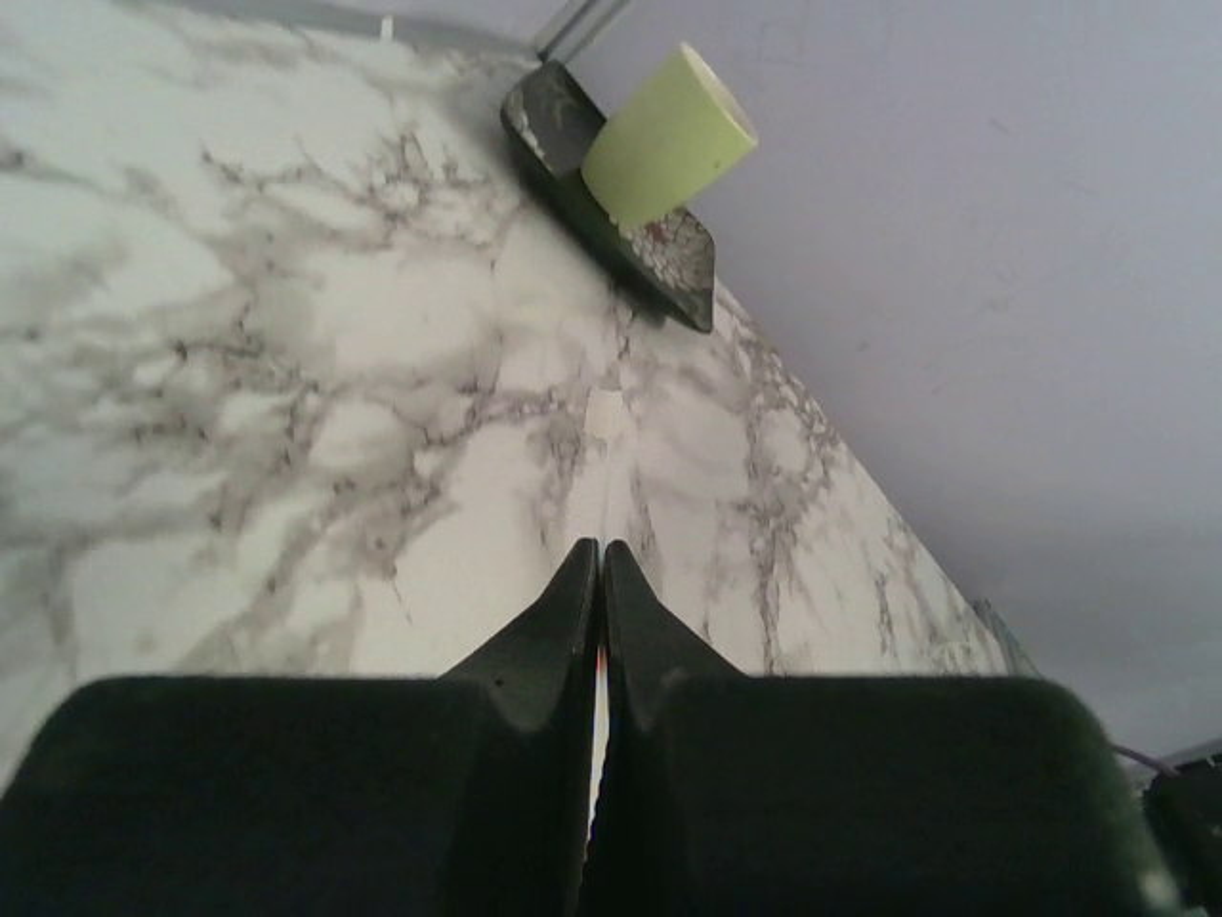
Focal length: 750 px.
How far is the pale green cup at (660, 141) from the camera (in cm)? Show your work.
Actual size ≈ 7.4 cm
Edges: (627, 103), (701, 190)
Size in the image = √((701 - 627)² + (190 - 103)²) = 114 px
Distance from the camera = focal length × actual size / size in the image = 750 × 7.4 / 114 = 48.7 cm
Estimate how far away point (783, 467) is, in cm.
54.7
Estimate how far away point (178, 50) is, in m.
0.281
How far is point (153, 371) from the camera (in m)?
0.202
